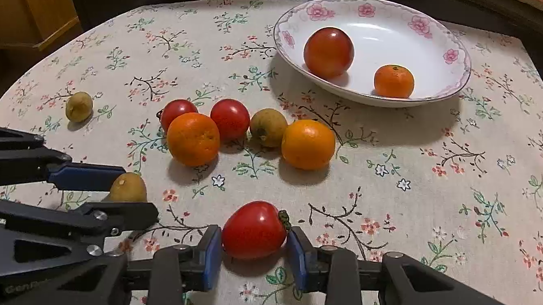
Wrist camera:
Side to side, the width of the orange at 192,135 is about 3.6 centimetres.
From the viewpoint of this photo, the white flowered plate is 28.4 centimetres away.
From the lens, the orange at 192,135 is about 19.2 centimetres away.
